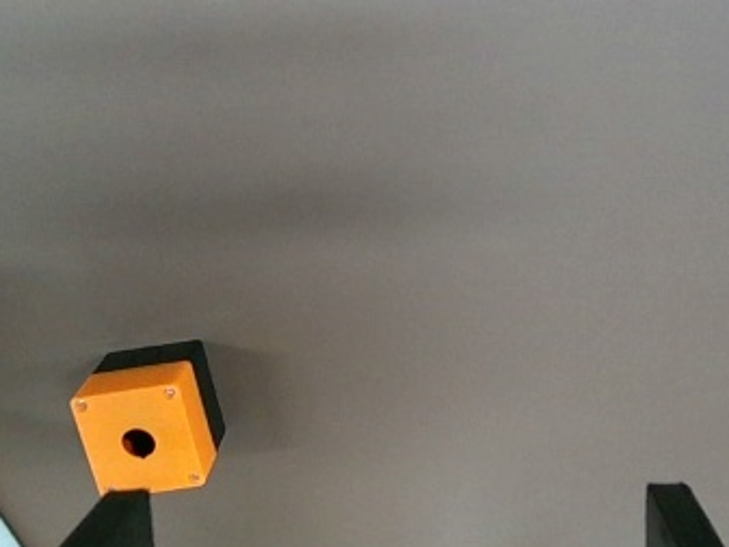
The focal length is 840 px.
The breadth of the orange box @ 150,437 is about 8.9 centimetres.
